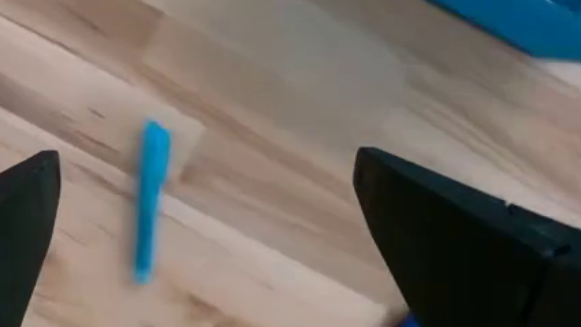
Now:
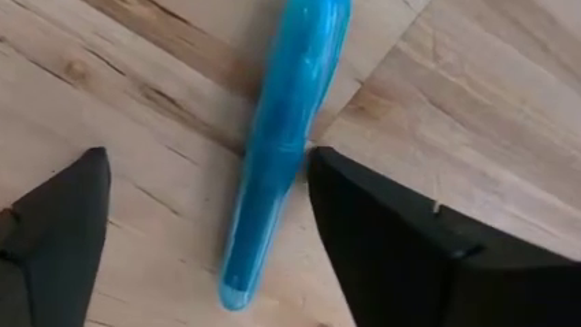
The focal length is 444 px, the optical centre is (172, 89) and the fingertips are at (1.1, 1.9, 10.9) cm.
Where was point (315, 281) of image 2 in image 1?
[186, 267]
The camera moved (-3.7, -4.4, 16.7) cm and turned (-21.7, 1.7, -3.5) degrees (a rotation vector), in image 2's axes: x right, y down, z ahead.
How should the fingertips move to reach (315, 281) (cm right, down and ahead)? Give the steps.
Same point in image 1: (186, 267)
Lens distortion: small
With the camera's turn undone = (186, 267) rotated by (21.7, -1.7, 3.5) degrees = (167, 90)
Disparity in y = 90 − 281 = -191 px
Pixels from centre = 90 − 89 = 1 px
Depth = (focal length × move down − pixels from centre × move ahead) ÷ disparity = (444 × (-4.4) − 1 × 16.7) ÷ (-191) = (-1953.6 − 16.7) ÷ (-191) = -1970.3 ÷ (-191) = 10.3 cm
Right of the camera = (x − centre x) × depth ÷ focal length = (315 − 172) × 10.3 ÷ 444 = 3.3 cm
Down from the camera = (y − centre y) × depth ÷ focal length = (281 − 89) × 10.3 ÷ 444 = 4.5 cm
From the fingertips = (right, down, depth) − fingertips = (3.3, 4.5, 10.3) − (1.1, 1.9, 10.9) = (2.2, 2.6, -0.6) cm
Between the fingers? no
